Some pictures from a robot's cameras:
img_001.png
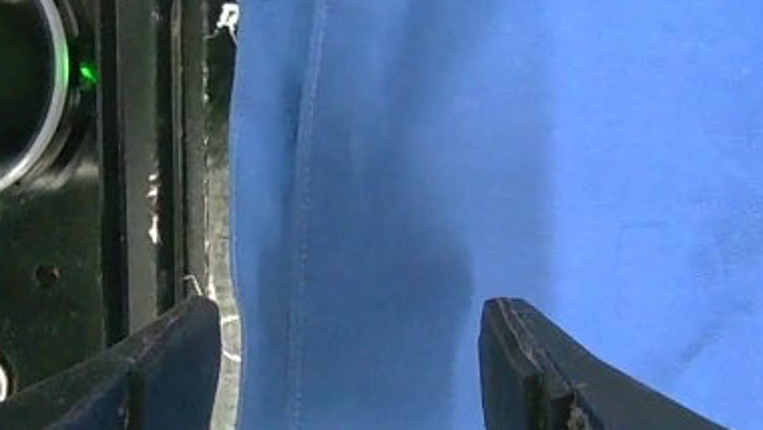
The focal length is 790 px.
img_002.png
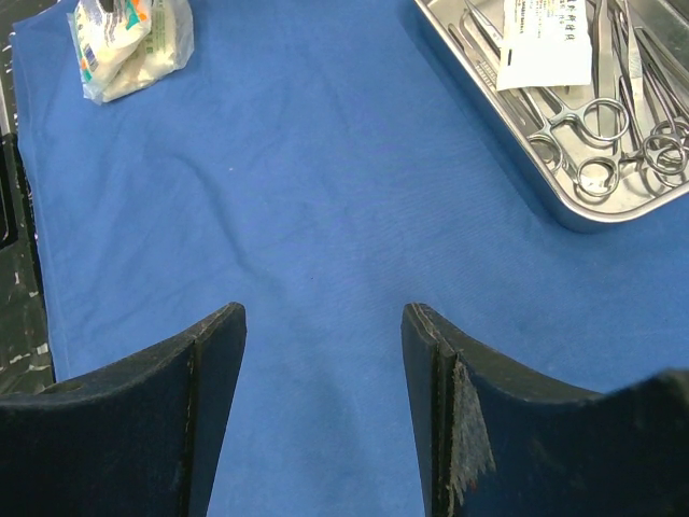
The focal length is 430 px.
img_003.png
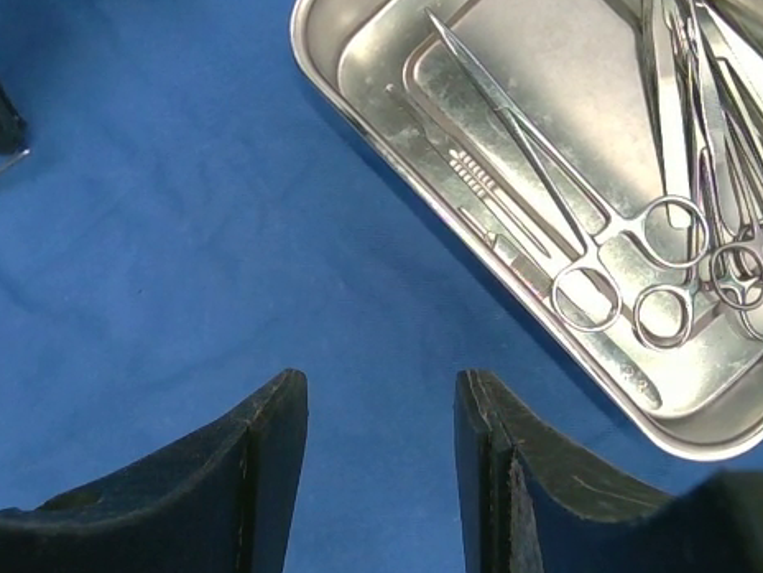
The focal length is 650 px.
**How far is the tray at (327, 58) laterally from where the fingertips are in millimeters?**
left: 25 mm

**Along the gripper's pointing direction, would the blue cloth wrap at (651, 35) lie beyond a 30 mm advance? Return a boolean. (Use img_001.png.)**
true

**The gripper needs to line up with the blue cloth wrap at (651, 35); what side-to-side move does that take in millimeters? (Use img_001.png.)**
right: 65 mm

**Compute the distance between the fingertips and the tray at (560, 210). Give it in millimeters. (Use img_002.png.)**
172 mm

